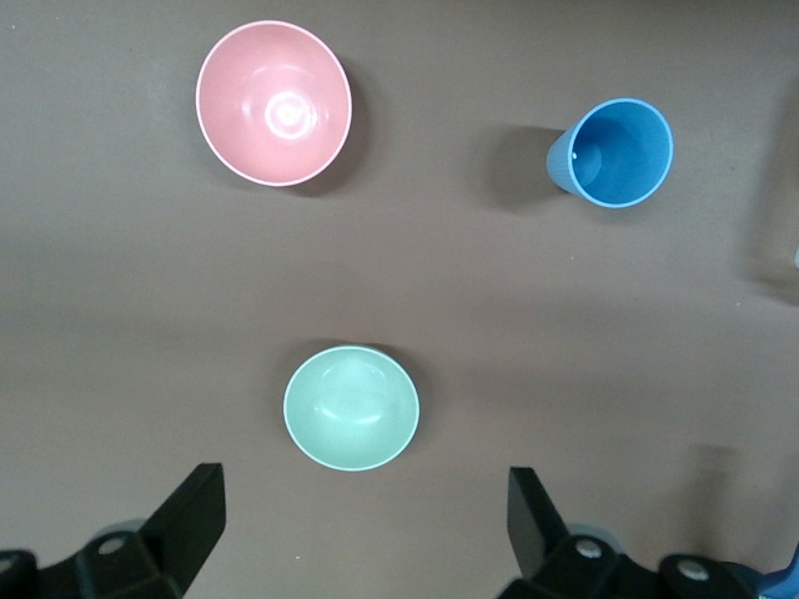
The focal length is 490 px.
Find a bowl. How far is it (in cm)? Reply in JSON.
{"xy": [272, 86], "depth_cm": 45.0}
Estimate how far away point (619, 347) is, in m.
0.52
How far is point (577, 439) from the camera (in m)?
0.54
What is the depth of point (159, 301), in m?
0.51
